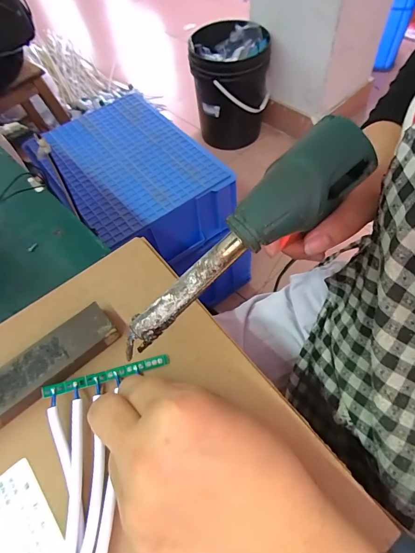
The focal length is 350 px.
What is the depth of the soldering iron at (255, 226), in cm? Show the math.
Edges: (129, 360), (361, 129)
Actual span across the view ≈ 19.1 cm
Span in pixels = sqrt((361 - 129)^2 + (360 - 129)^2) = 327 px
Depth = focal length * actual span / span in pixels = 350 * 19.1 / 327 = 20.4 cm
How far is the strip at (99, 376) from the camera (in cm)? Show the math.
Edges: (42, 394), (169, 359)
Actual span across the view ≈ 8.6 cm
Span in pixels = sqrt((169 - 42)^2 + (394 - 359)^2) = 132 px
Depth = focal length * actual span / span in pixels = 350 * 8.6 / 132 = 22.8 cm
